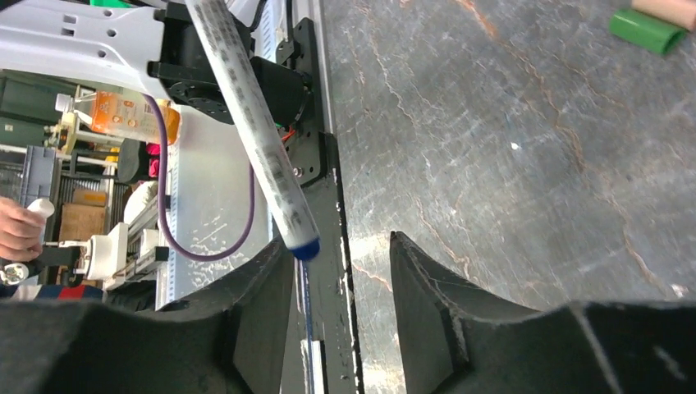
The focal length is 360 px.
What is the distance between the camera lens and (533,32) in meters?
0.222

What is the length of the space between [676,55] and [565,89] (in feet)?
0.155

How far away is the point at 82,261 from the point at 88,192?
274.8 cm

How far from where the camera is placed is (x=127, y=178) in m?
2.092

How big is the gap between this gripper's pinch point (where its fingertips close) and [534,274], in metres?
0.127

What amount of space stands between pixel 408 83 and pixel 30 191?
3.464m

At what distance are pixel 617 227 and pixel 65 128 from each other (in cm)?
442.7

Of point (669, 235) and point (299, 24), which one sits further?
point (299, 24)

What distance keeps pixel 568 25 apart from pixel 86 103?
2.436 ft

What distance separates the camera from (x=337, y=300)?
0.324 meters

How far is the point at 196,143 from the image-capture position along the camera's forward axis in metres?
0.652

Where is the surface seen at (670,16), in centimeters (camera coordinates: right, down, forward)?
(15.4, -8.6, 16.7)

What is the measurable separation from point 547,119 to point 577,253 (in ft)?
0.260

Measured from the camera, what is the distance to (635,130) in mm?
177

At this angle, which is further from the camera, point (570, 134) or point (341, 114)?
point (341, 114)

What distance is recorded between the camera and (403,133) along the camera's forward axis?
0.291 metres

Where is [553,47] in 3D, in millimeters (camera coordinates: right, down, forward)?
(125, -91, 212)

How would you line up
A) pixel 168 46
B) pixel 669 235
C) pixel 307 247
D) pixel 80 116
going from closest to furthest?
pixel 307 247 < pixel 669 235 < pixel 168 46 < pixel 80 116

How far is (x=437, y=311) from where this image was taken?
0.071m

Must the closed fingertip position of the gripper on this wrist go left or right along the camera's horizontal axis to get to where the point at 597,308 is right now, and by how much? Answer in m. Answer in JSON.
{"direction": "right", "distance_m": 0.026}

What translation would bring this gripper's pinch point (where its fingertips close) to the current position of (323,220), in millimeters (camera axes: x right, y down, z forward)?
(-21, 5, 201)

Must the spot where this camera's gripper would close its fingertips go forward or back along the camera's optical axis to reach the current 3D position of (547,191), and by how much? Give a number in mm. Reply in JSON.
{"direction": "forward", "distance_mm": 55}

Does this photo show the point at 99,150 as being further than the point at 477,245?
Yes

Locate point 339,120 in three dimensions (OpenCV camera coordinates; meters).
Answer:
(-0.007, -0.078, 0.356)

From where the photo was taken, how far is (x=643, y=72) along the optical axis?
0.583 ft

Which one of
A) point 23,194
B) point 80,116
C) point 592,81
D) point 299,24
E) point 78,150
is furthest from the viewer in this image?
point 78,150

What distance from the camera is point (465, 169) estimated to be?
0.245 metres
